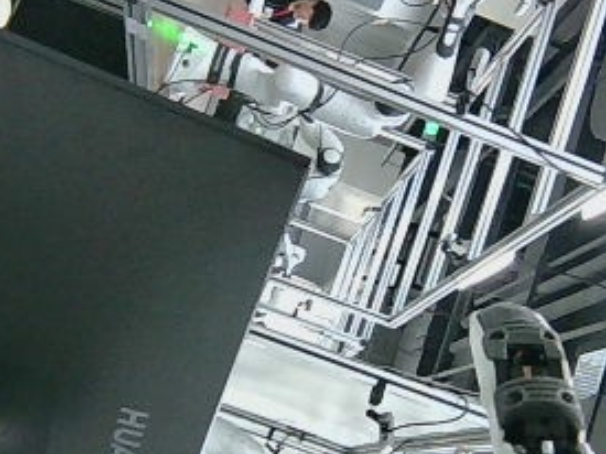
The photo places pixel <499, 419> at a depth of 20 cm.
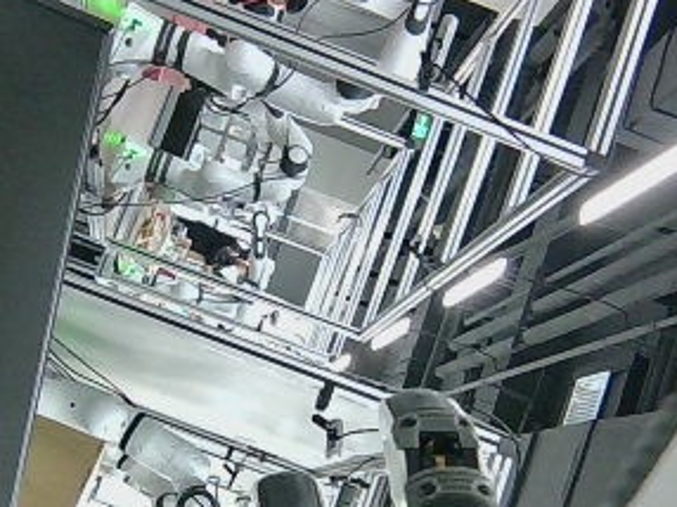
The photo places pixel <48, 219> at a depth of 55 cm.
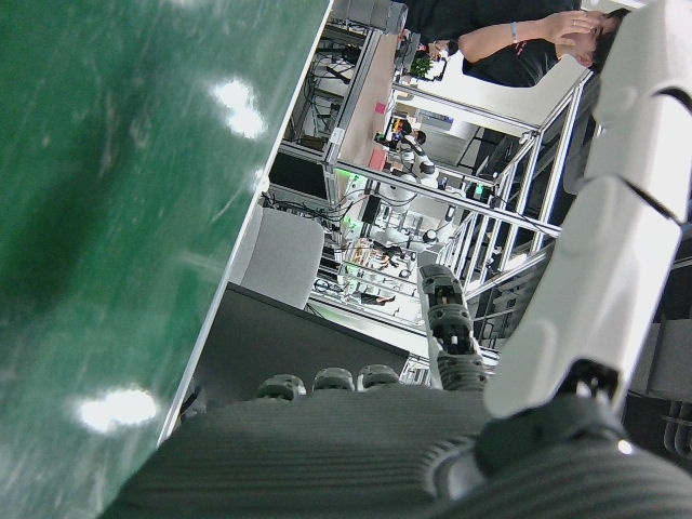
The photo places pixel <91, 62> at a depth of 11 cm.
